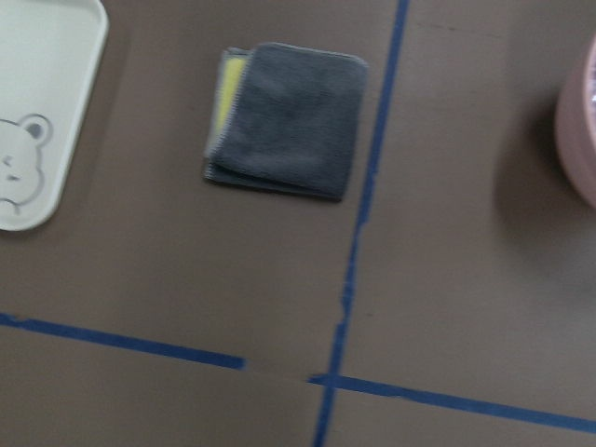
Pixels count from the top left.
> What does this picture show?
A folded dark grey cloth lies on a brownish surface marked with blue lines, with part of a white tray with a bear drawing on the left and the edge of a rounded pink object on the right.
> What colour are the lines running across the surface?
The lines are blue.
> Estimate how far from the lens the point at <444, 270> is. Report lengths in mm. Digits only.
363
> So how far away from us is the grey cloth at <284, 120> in this picture? Report lengths in mm. Digits only.
367
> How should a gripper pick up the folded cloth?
Pinch it gently by an edge.
